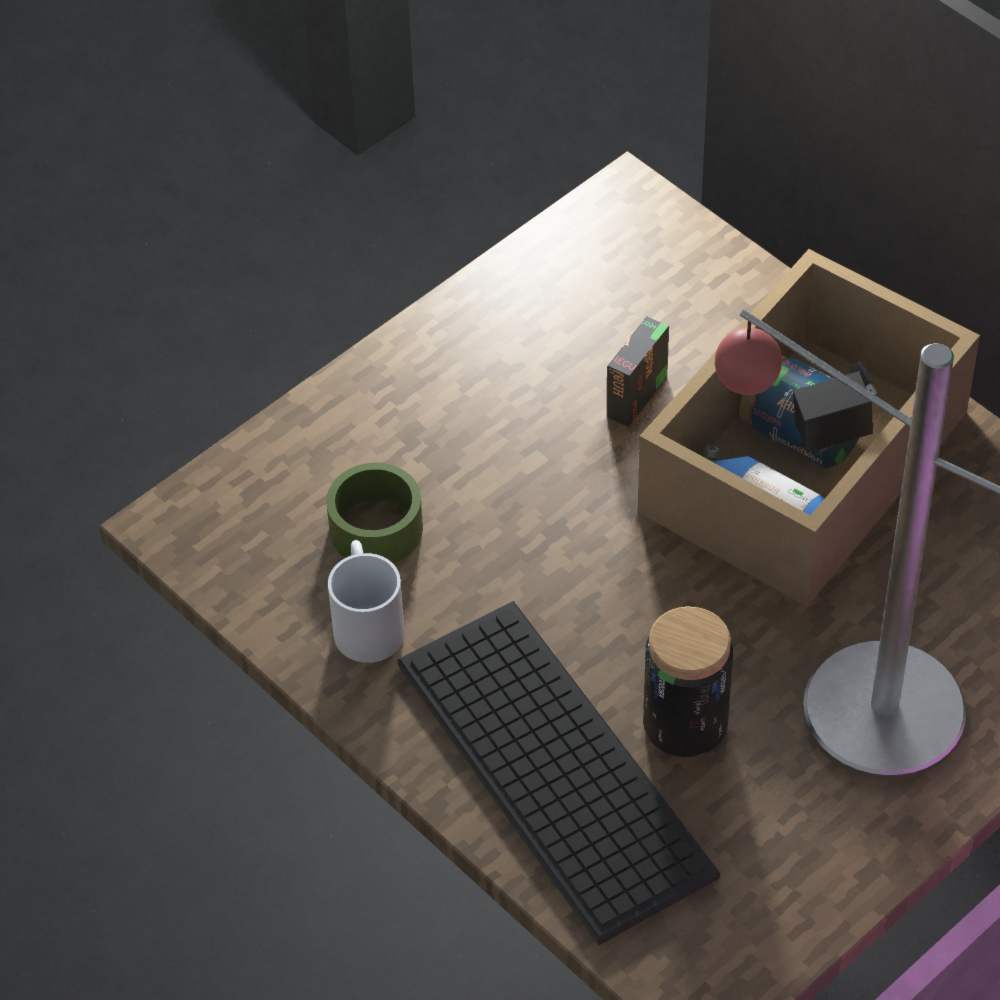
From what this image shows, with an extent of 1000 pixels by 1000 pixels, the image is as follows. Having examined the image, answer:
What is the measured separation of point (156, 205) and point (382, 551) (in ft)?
5.117

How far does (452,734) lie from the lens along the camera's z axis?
2.699 meters

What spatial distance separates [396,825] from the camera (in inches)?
141.14

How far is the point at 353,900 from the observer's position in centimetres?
352.1

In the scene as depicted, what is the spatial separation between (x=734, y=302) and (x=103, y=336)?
1.328 meters

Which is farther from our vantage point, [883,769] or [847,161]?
[847,161]

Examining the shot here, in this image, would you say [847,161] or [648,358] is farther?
[847,161]

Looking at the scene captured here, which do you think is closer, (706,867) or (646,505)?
(706,867)

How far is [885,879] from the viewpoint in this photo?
8.557 ft

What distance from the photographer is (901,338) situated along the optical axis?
9.527 feet

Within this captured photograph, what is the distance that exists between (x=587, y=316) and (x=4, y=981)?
111.8cm

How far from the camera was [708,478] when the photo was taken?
2753 mm

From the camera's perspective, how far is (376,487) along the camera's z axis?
113.16 inches

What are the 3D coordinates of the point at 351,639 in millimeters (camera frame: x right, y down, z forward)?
(-141, 133, 2742)

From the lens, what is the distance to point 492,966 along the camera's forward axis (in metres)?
3.461

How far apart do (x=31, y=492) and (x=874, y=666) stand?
1.557 m

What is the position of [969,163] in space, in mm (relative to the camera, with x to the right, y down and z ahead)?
(483, -346, 2965)

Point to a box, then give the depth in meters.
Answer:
(832, 413), 2.769 meters
